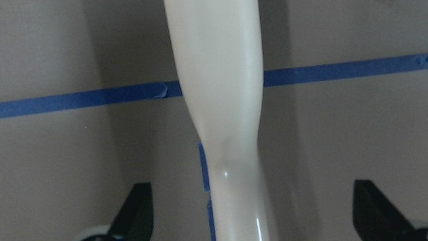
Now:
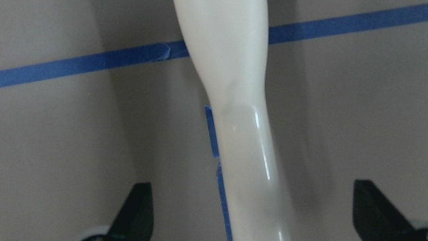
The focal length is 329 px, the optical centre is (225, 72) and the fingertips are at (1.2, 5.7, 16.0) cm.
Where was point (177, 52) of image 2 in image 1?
[174, 91]
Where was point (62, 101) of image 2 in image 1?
[58, 133]
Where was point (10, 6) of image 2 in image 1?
[12, 42]
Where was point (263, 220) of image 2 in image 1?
out of view
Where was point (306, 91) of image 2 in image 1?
[296, 131]
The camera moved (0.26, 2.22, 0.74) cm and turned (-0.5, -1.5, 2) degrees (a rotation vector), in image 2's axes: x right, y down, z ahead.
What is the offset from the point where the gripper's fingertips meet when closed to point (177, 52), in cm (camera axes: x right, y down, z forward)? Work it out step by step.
Same point in image 1: (174, 91)
Lens distortion: small
With the camera's turn undone = (174, 91) rotated by (0.5, 1.5, -2) degrees = (183, 90)
Disparity in y = 90 - 52 = 38 px
Pixels from centre = 90 - 72 = 18 px
Depth = (focal length * move down - pixels from centre * move ahead) / disparity = (329 * 2.22 - 18 * 0.74) / 38 = (730.38 - 13.32) / 38 = 717.06 / 38 = 18.9 cm
Right of the camera = (x - centre x) * depth / focal length = (177 - 225) * 18.9 / 329 = -2.8 cm
Down from the camera = (y - centre y) * depth / focal length = (52 - 72) * 18.9 / 329 = -1.1 cm
From the fingertips = (right, down, depth) - fingertips = (-2.8, -1.1, 18.9) - (1.2, 5.7, 16.0) = (-4.0, -6.8, 2.9) cm
Between the fingers? no
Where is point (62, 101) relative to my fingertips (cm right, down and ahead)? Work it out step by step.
Same point in image 1: (58, 133)
Lens distortion: small
With the camera's turn undone = (58, 133) rotated by (0.5, 1.5, -2) degrees = (71, 135)
Disparity in y = 135 - 101 = 34 px
Pixels from centre = 135 - 72 = 63 px
Depth = (focal length * move down - pixels from centre * move ahead) / disparity = (329 * 2.22 - 63 * 0.74) / 34 = (730.38 - 46.62) / 34 = 683.76 / 34 = 20.1 cm
Right of the camera = (x - centre x) * depth / focal length = (62 - 225) * 20.1 / 329 = -10.0 cm
Down from the camera = (y - centre y) * depth / focal length = (101 - 72) * 20.1 / 329 = 1.8 cm
From the fingertips = (right, down, depth) - fingertips = (-10.0, 1.8, 20.1) - (1.2, 5.7, 16.0) = (-11.2, -3.9, 4.1) cm
Between the fingers? no
